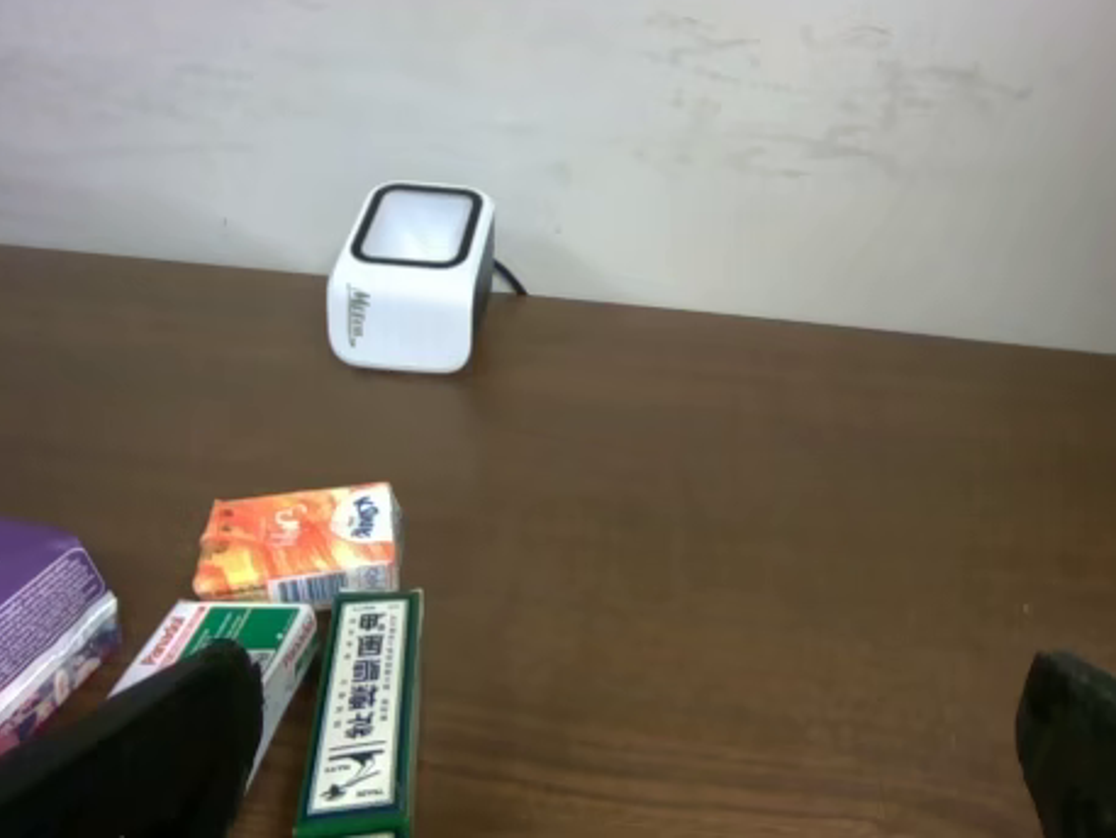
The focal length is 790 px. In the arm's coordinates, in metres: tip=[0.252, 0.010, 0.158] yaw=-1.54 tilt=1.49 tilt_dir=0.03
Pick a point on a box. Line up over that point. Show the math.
Box: at (359, 780)
Spot straight below the gripper: below the picture
Error right in the picture ≈ -0.072 m
Error up in the picture ≈ 0.080 m
Picture right, in the arm's axes = (cos(yaw), sin(yaw)) = (cos(-1.54), sin(-1.54)) = (0.031, -1.000)
Picture up, in the arm's axes = (-sin(yaw), cos(yaw)) = (1.000, 0.031)
Move = error right × picture right + error up × picture up = -0.072 × (0.031, -1.000) + 0.080 × (1.000, 0.031) = (0.078, 0.074) m
New position = tip + move = (0.252, 0.010) + (0.078, 0.074) = (0.330, 0.084) m
Length of the move = √(0.078² + 0.074²) = 0.108 m
Lined up before the move (within 0.02 m)? 0.108 ≥ 0.02, so no
